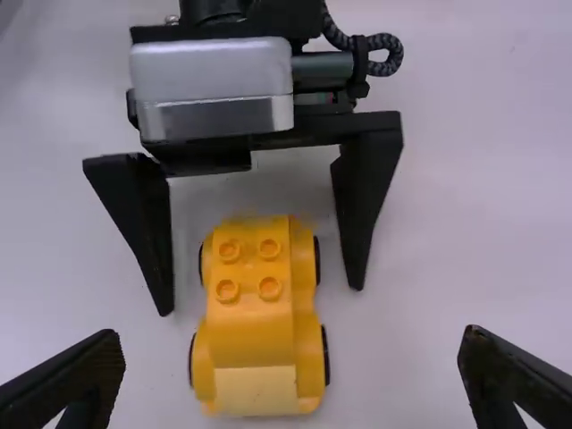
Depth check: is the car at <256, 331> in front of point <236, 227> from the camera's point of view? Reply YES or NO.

YES

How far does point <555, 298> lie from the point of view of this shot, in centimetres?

18.5

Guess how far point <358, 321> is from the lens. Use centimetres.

18.2

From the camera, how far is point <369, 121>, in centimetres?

15.6

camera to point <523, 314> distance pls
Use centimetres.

18.1

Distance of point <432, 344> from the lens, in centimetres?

17.5

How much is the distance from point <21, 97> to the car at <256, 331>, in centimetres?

29.6

